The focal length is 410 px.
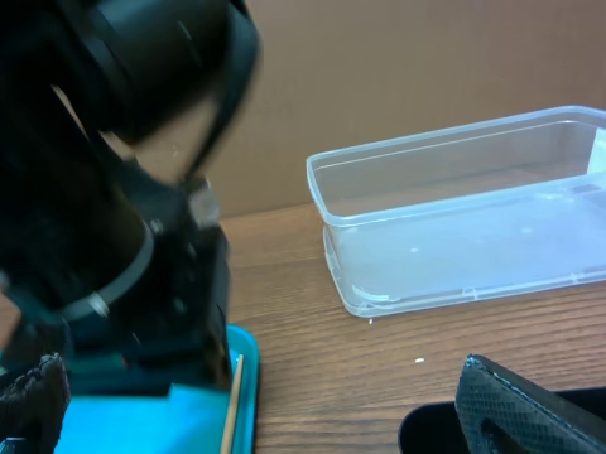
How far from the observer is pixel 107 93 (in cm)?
12.3

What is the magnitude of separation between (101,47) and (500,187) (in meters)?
0.505

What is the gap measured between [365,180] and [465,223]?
0.563 ft

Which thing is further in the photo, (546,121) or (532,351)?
(546,121)

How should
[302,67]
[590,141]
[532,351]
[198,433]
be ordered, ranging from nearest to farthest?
1. [198,433]
2. [532,351]
3. [590,141]
4. [302,67]

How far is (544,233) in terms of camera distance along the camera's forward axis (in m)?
0.359

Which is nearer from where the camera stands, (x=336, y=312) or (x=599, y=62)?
(x=336, y=312)

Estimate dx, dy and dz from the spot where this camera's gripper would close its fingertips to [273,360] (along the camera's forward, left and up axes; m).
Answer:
(0.257, 0.016, -0.080)

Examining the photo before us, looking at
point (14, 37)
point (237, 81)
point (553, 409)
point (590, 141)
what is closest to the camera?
point (553, 409)

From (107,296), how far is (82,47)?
0.085m

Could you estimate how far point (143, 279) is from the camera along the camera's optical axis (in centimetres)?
15.6

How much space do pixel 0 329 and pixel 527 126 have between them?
663 mm

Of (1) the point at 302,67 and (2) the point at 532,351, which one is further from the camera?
(1) the point at 302,67

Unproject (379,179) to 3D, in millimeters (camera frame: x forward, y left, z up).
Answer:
(498, -89, 56)

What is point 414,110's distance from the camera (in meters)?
0.580

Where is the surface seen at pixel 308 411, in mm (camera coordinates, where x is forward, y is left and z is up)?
(301, -3, -135)

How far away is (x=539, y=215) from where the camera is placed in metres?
0.347

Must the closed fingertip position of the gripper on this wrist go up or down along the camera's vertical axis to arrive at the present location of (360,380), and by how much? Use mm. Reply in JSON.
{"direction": "down", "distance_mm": 83}

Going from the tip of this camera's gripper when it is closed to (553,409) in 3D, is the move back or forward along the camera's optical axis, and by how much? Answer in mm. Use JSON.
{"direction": "back", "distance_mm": 23}

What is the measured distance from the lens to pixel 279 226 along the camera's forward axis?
58.3cm

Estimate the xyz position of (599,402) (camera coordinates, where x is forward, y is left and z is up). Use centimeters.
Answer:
(24.1, -16.1, -9.7)

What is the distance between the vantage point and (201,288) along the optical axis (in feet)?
0.574

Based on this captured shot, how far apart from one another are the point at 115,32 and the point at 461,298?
1.143ft

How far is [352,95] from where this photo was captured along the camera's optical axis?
563 mm

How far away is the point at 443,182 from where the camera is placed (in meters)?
0.512

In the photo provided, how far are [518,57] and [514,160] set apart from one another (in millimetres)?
152

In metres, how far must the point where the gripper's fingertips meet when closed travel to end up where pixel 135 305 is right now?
0.083
